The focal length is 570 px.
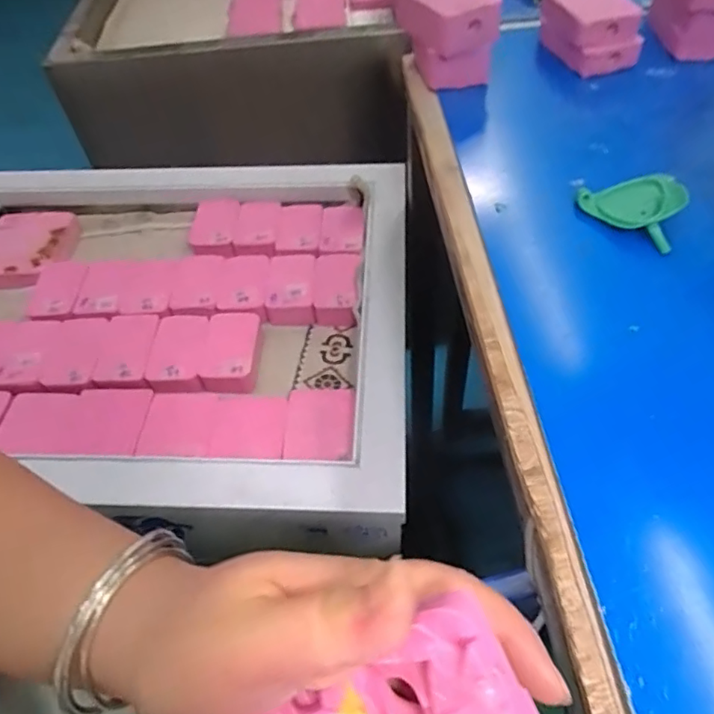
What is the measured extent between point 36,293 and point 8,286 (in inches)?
1.86

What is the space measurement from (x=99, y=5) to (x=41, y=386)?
0.754 meters

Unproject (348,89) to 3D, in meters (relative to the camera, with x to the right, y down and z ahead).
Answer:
(-0.012, -0.365, 0.767)

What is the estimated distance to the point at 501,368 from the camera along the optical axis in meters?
0.263

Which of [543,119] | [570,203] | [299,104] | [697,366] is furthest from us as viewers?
[299,104]

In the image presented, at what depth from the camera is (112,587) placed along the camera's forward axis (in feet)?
0.642

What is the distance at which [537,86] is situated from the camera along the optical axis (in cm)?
40.8

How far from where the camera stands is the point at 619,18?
1.278 ft

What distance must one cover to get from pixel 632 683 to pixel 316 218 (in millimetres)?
507

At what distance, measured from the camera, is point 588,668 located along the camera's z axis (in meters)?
0.190

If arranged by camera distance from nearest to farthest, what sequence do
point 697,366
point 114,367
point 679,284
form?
1. point 697,366
2. point 679,284
3. point 114,367

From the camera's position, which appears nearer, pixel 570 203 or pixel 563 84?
pixel 570 203

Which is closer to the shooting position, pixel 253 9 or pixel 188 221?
pixel 188 221

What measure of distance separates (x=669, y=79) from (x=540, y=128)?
0.386 feet

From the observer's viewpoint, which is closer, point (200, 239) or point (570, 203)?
point (570, 203)

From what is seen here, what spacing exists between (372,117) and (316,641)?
80.1 centimetres

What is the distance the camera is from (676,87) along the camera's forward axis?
398 mm

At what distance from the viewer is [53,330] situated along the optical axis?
1.710 feet

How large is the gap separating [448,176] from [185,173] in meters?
0.396

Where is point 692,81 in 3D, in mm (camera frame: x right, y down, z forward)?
(239, -196, 403)

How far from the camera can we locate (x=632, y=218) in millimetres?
305

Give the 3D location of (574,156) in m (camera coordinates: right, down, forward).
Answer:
(0.135, -0.125, 0.352)

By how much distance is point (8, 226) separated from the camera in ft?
2.077
